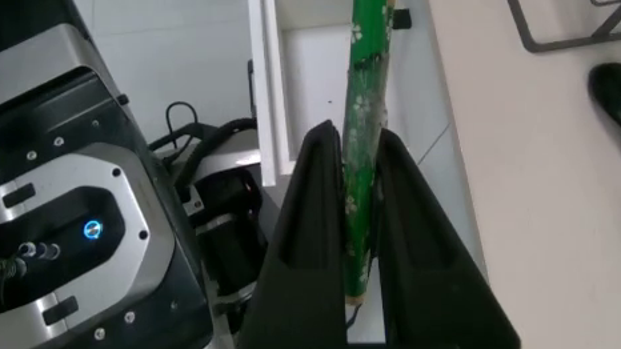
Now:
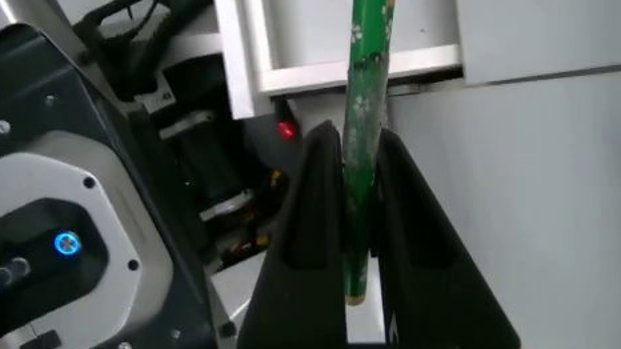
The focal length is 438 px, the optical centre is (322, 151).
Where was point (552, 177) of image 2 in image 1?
[447, 188]
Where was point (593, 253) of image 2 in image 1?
[463, 219]
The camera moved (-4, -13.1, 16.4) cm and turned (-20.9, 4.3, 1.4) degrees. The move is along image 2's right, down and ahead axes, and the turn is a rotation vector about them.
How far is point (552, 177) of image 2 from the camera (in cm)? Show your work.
In image 1: (447, 188)
Lens distortion: small
Corrected for the turn = (447, 188) rotated by (20.9, -4.3, -1.4) degrees = (415, 23)
Shift in y = 23 - 177 = -154 px
Pixels from centre = 23 - 151 = -128 px
Depth = (focal length × move down - pixels from centre × move ahead) / shift = (438 × (-13.1) - (-128) × 16.4) / (-154) = (-5737.8 - (-2099.2)) / (-154) = -3638.6 / (-154) = 23.6 cm
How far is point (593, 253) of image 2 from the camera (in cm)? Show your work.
In image 1: (463, 219)
Lens distortion: small
Corrected for the turn = (463, 219) rotated by (20.9, -4.3, -1.4) degrees = (428, 54)
Shift in y = 54 - 253 = -199 px
Pixels from centre = 54 - 151 = -97 px
Depth = (focal length × move down - pixels from centre × move ahead) / shift = (438 × (-13.1) - (-97) × 16.4) / (-199) = (-5737.8 - (-1590.8)) / (-199) = -4147 / (-199) = 20.8 cm
